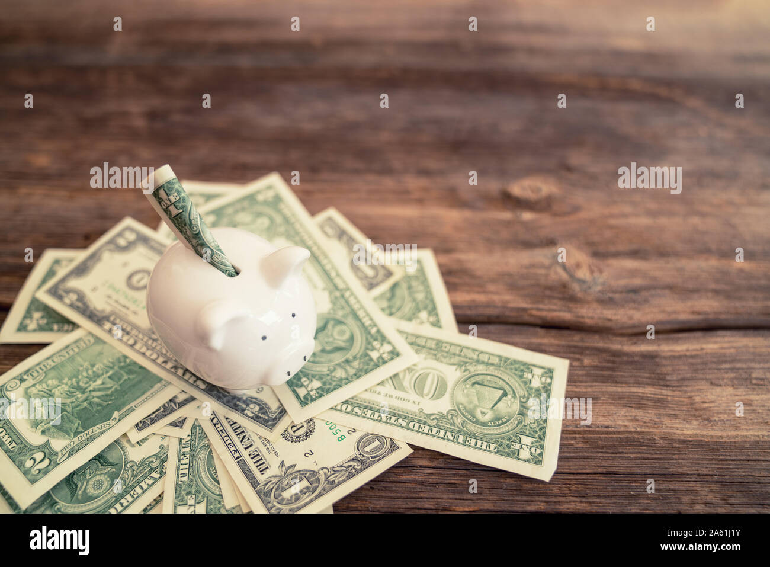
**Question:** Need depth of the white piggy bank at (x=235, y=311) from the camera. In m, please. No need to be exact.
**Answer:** Approximately 0.28 m.

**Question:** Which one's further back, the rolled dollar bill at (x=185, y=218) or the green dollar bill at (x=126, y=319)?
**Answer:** That would be the green dollar bill.

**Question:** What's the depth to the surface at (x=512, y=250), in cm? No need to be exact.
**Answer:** I'd say 42 cm.

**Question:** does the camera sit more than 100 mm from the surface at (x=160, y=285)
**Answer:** yep

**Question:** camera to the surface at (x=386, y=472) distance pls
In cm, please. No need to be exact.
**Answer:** That's 33 cm.

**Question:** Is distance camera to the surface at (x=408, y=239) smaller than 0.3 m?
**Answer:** nope

